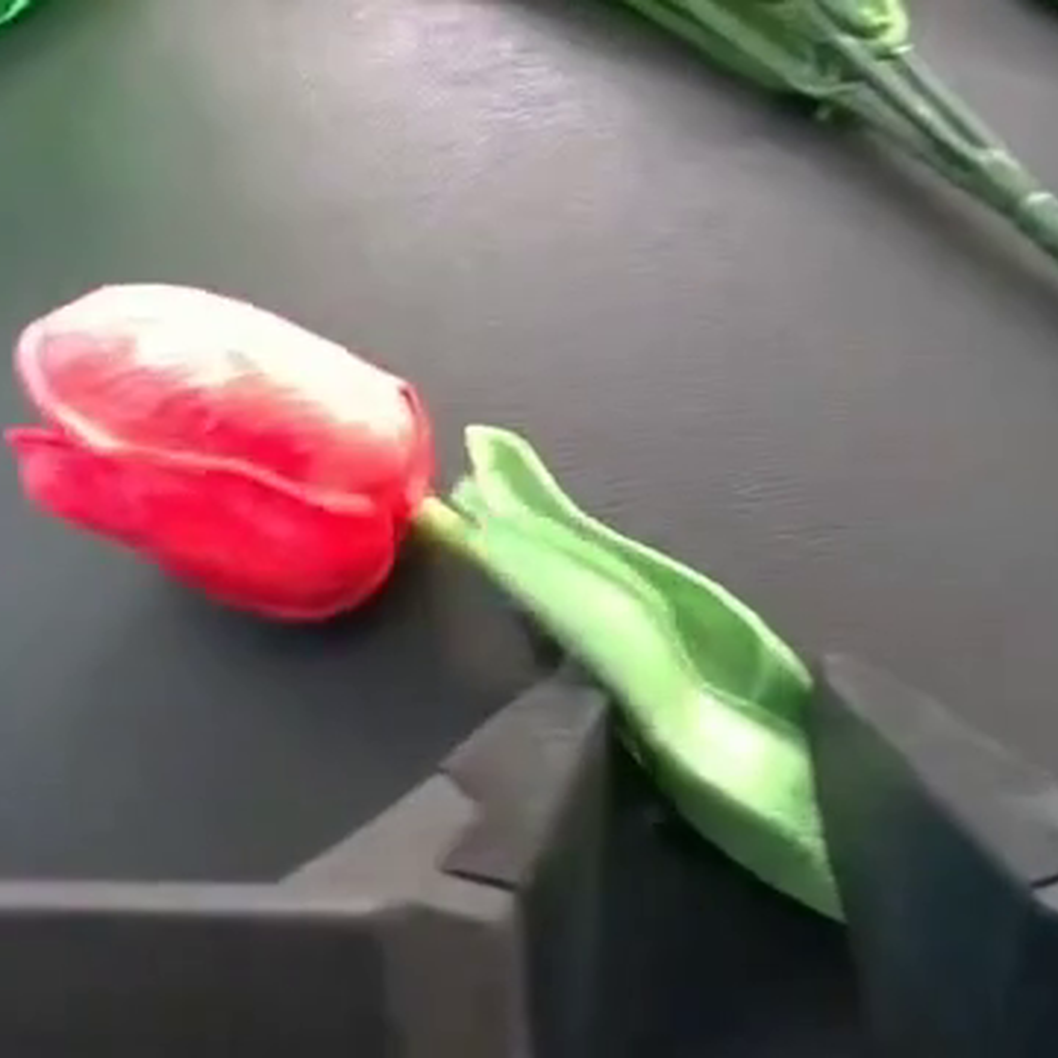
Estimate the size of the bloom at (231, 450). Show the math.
Actual size: about 4.5 cm
Edges: (19, 344), (406, 537)
Size in the image = sqrt((406 - 19)^2 + (537 - 344)^2) = 432 px
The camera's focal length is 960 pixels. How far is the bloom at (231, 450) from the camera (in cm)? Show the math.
Distance from the camera = focal length * actual size / size in the image = 960 * 4.5 / 432 = 10.0 cm
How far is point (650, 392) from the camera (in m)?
0.137
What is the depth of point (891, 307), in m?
0.142
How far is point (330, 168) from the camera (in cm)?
15.4
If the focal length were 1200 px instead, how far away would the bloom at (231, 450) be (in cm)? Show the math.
Distance from the camera = focal length * actual size / size in the image = 1200 * 4.5 / 432 = 12.5 cm
